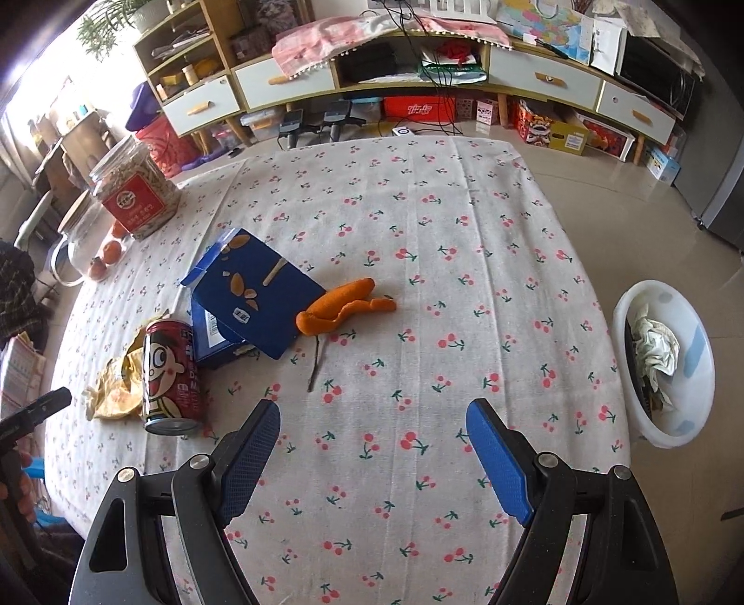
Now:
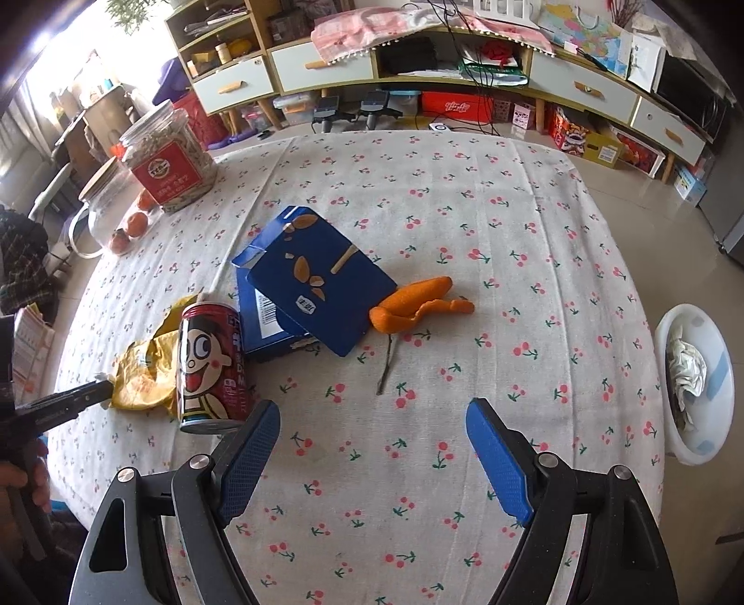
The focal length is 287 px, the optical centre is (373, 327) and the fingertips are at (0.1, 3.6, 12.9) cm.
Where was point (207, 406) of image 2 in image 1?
[164, 407]
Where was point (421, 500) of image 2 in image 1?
[352, 489]
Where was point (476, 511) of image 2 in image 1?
[406, 500]
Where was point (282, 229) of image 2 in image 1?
[220, 250]
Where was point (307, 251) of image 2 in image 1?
[241, 268]
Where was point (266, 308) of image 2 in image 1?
[212, 322]
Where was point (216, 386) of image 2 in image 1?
[171, 390]
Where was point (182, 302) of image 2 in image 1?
[148, 321]
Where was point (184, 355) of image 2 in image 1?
[147, 366]
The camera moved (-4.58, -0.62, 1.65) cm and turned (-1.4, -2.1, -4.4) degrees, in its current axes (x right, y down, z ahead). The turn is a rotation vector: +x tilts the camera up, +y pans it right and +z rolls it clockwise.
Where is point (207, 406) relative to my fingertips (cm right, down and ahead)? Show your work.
In image 1: (164, 407)
Lens distortion: too large to triangulate
Depth ~ 14.8 cm
Right of the camera ~ -10.1 cm
Down from the camera ~ 4.8 cm
From the fingertips = (right, down, depth) - fingertips = (-10.1, 4.8, 14.8) - (0.1, 3.6, 12.9) = (-10.2, 1.2, 1.9) cm
Would the fingertips close on that exact spot? no
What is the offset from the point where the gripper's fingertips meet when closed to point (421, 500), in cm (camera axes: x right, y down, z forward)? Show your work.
In image 1: (352, 489)
Lens distortion: too large to triangulate
Depth ~ 15.3 cm
Right of the camera ~ 3.0 cm
Down from the camera ~ 10.7 cm
From the fingertips = (right, down, depth) - fingertips = (3.0, 10.7, 15.3) - (0.1, 3.6, 12.9) = (2.9, 7.1, 2.4) cm
Would the fingertips close on that exact spot? no
